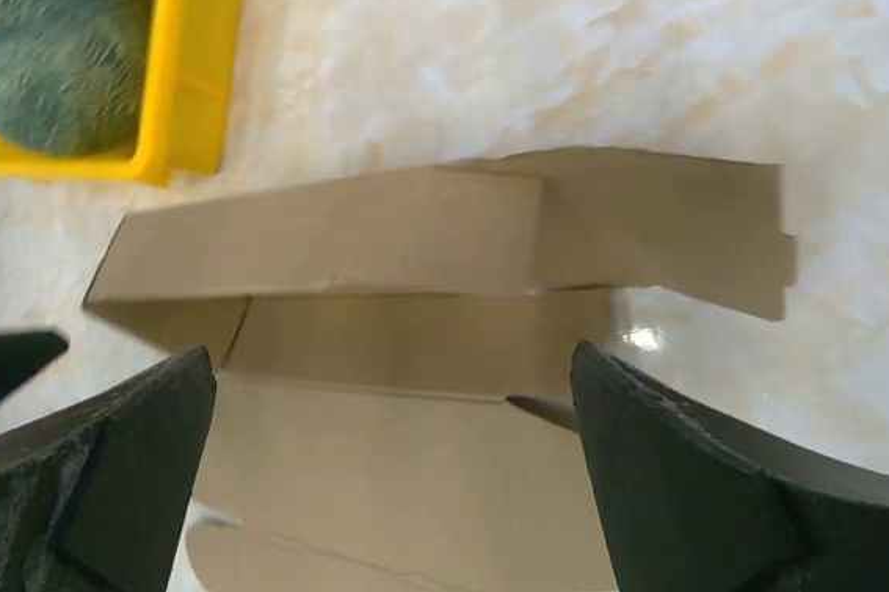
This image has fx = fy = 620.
- Operator question: is the melon to the gripper's left in this view?
= yep
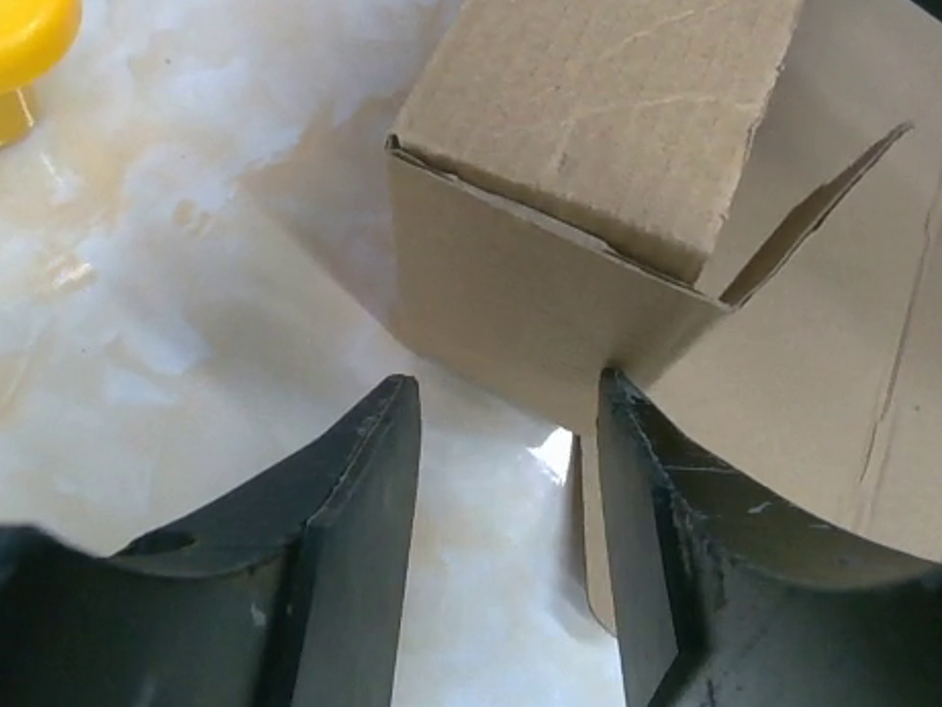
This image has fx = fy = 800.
- Operator question: is the box at (820, 268) to the gripper's left in this view?
= nope
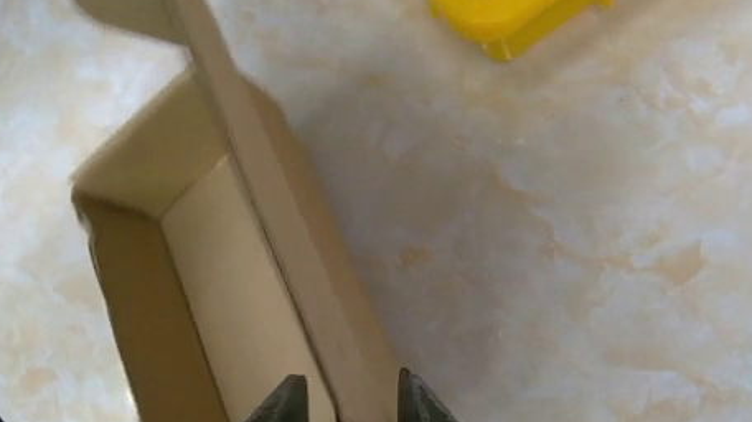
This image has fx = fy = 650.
- Operator question: is the cardboard at (231, 287) to the gripper's left in this view?
= yep
